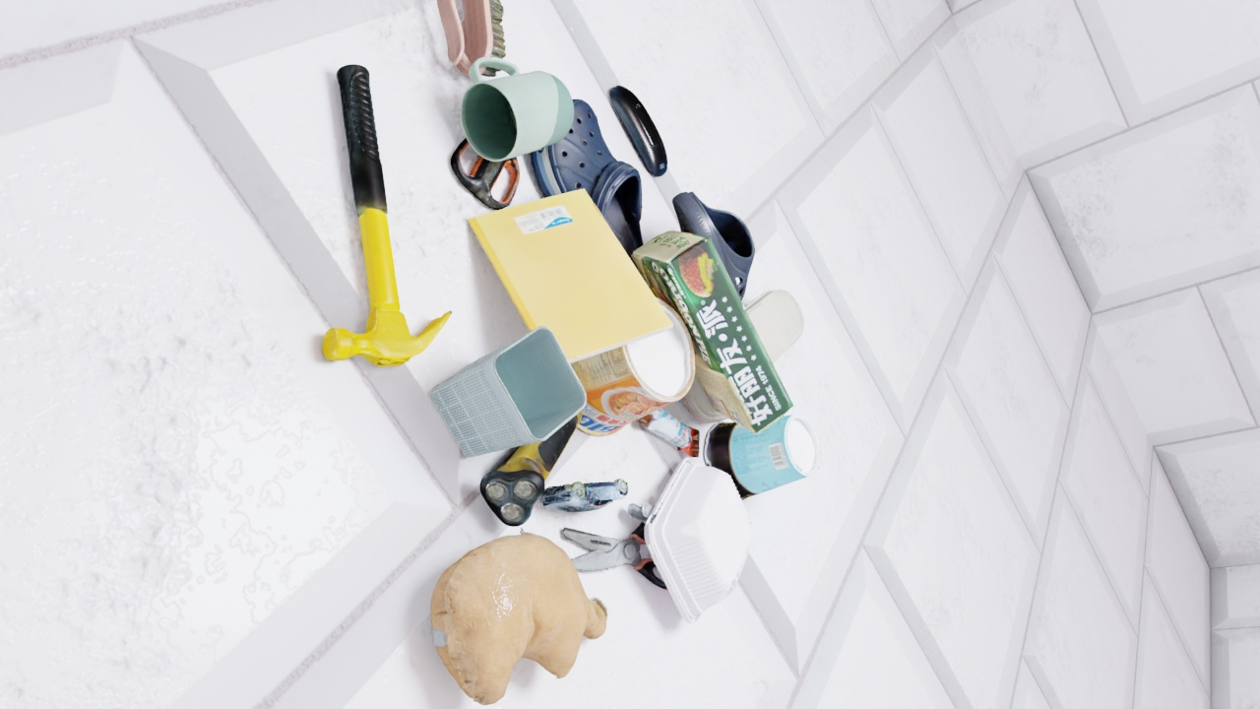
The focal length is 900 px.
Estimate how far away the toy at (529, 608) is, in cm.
85.3
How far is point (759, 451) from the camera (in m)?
1.104
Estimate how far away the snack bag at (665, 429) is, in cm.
110.6
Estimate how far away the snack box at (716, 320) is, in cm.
106.3
